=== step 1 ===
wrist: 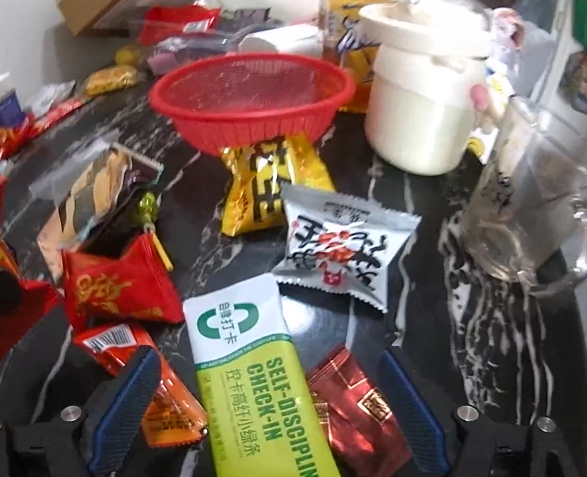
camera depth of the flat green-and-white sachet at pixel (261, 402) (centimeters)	12
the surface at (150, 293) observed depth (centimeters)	14
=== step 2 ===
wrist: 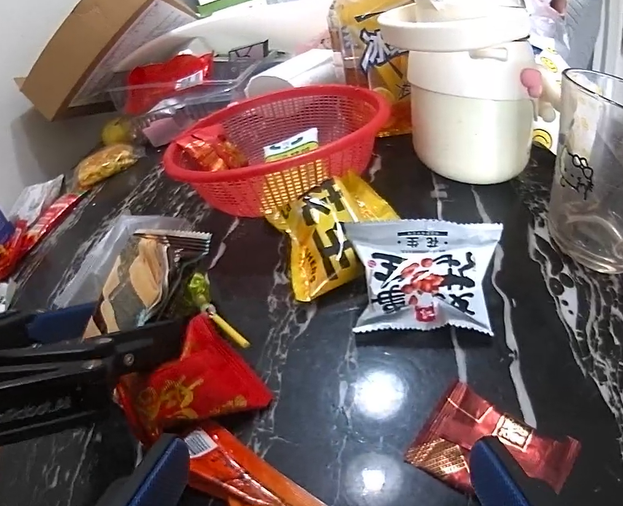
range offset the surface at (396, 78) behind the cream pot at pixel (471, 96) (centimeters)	10
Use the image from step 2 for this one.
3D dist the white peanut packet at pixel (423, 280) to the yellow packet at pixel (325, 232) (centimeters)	6
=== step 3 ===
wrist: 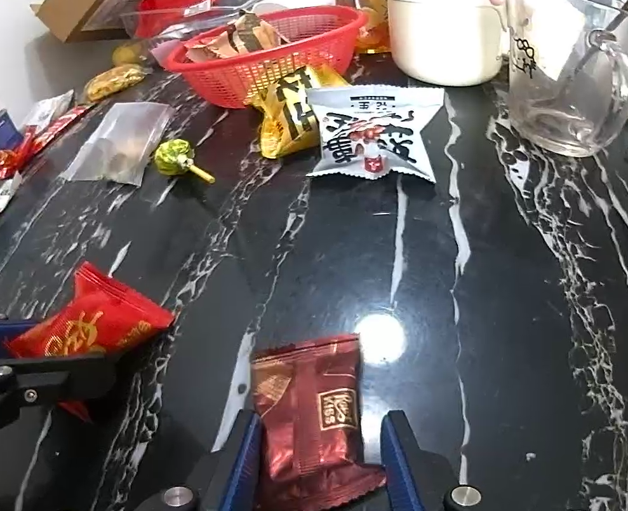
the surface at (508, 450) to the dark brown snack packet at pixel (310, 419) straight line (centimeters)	7
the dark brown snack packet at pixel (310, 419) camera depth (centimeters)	11
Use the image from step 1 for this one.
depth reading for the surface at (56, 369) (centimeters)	12
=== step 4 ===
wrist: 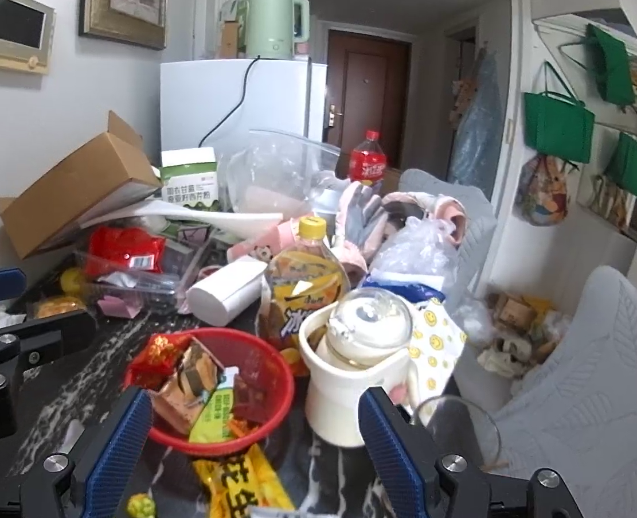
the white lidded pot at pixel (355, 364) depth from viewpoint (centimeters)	30
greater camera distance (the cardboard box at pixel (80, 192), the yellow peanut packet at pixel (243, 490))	cardboard box
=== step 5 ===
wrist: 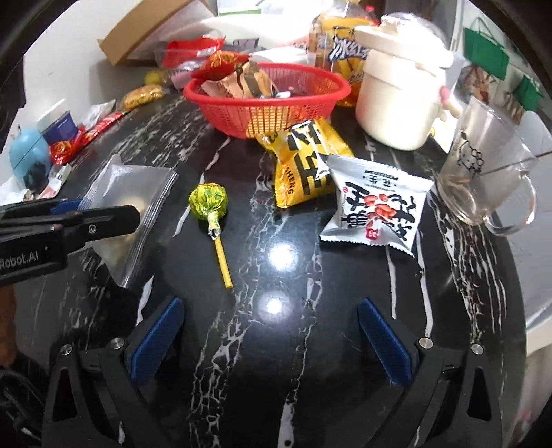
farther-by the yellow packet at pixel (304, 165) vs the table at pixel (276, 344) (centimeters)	4
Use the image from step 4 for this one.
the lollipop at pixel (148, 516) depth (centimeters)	22
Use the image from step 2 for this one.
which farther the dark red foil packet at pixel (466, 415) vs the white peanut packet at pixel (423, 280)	white peanut packet
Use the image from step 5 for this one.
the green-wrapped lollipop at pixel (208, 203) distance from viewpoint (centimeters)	13
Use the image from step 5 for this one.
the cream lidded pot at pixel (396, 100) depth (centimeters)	15
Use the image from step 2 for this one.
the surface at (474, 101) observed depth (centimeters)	22
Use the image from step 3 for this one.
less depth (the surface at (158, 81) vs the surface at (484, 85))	surface at (484, 85)
